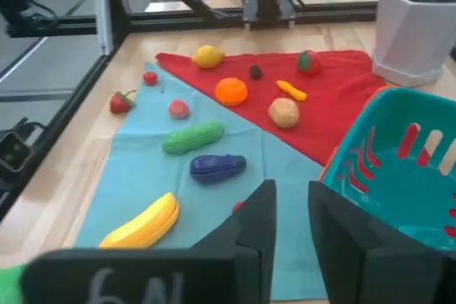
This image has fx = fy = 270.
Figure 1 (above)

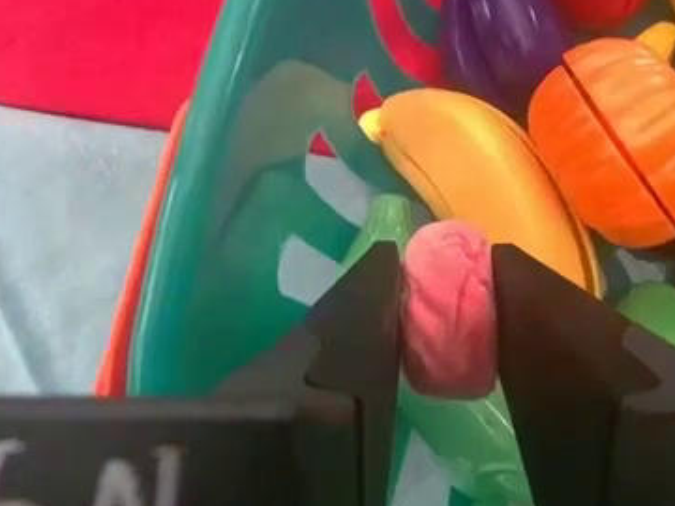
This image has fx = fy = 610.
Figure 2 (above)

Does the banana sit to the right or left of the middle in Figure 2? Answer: right
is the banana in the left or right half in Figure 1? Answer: left
